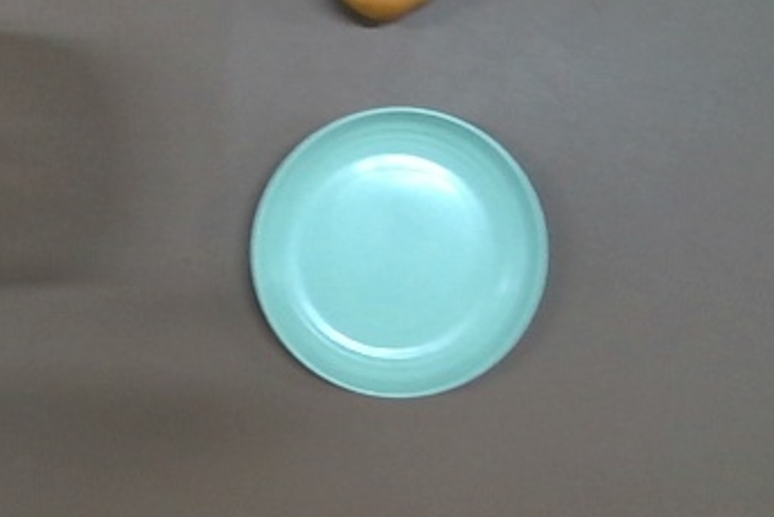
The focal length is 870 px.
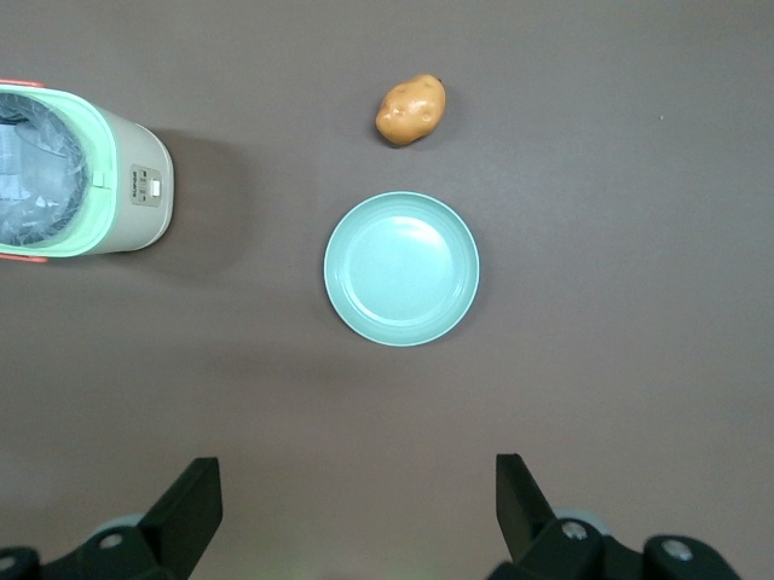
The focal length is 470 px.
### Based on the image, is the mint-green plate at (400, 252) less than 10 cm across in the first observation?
no

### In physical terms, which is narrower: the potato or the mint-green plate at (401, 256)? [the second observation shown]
potato

